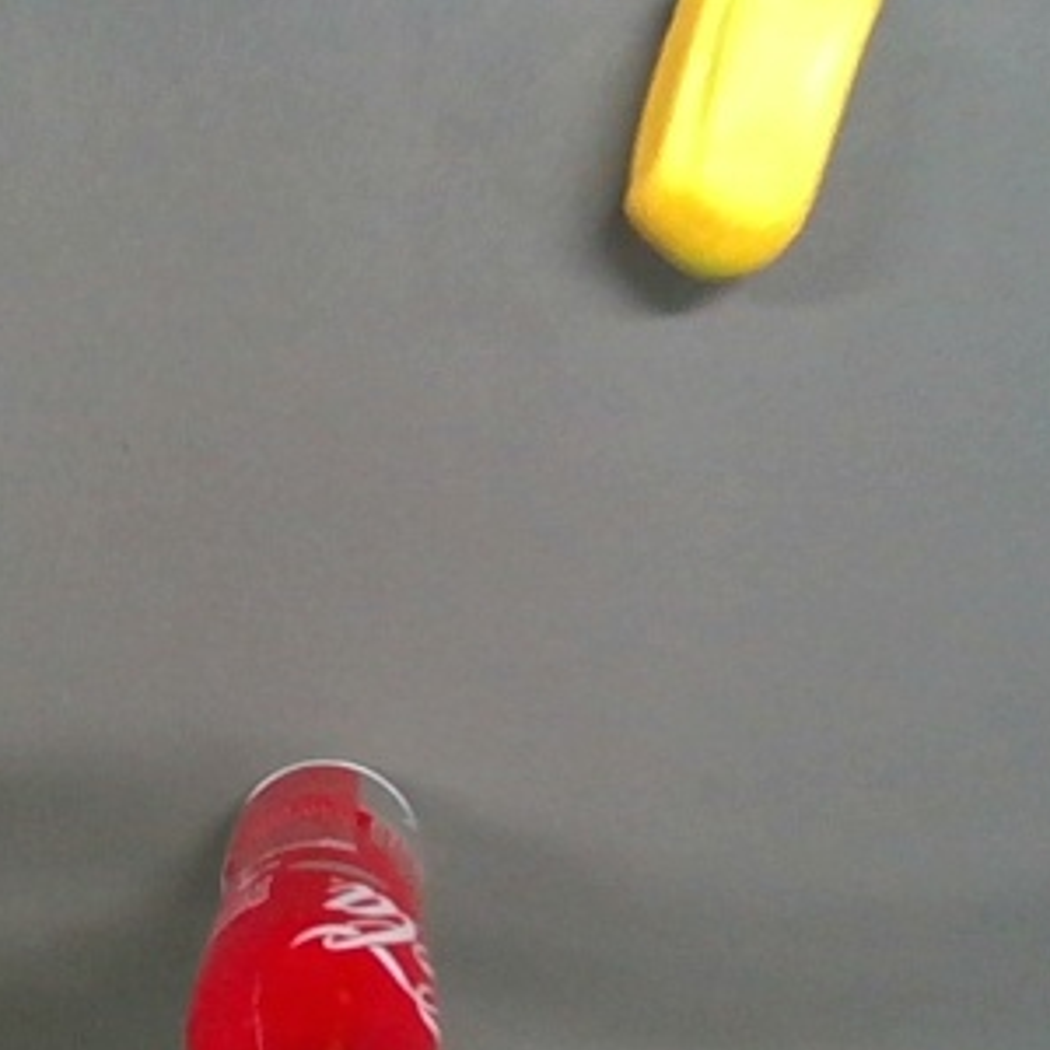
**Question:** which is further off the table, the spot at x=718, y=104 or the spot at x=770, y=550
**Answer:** The spot at x=718, y=104

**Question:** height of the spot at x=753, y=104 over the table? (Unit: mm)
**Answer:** 39 millimetres

